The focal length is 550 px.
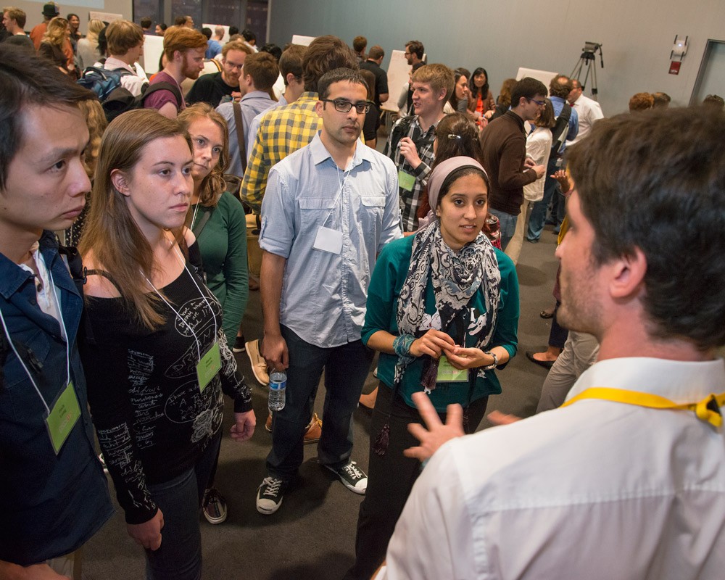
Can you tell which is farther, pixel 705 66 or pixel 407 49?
pixel 407 49

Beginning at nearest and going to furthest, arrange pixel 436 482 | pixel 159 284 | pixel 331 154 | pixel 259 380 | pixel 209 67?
pixel 436 482, pixel 159 284, pixel 331 154, pixel 259 380, pixel 209 67

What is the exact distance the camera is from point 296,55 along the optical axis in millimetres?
3789

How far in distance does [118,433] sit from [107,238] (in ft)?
1.59

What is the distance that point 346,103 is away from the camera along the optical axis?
2131mm

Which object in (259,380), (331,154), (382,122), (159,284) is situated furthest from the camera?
(382,122)

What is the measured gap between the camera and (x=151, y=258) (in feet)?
4.73

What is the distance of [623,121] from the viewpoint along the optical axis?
2.67 ft

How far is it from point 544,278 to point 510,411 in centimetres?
254

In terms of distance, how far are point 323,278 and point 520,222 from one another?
313 cm

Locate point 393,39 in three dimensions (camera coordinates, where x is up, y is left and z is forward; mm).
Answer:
(5904, -726, 12914)

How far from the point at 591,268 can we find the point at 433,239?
3.35 feet

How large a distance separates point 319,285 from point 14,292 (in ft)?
4.23

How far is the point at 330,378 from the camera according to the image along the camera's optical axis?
2.43 meters

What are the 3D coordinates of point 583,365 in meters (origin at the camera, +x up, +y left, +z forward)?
(-0.36, -1.07, 2.65)

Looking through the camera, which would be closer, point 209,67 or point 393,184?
point 393,184

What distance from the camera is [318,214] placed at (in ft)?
6.96

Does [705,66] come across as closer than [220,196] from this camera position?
No

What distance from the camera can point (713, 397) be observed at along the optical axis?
750mm

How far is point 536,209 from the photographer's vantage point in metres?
6.62

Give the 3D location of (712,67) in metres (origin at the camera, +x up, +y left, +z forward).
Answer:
(3.20, -5.03, 7.88)

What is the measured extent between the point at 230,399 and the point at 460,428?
2471 millimetres

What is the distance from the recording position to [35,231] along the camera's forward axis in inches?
41.3
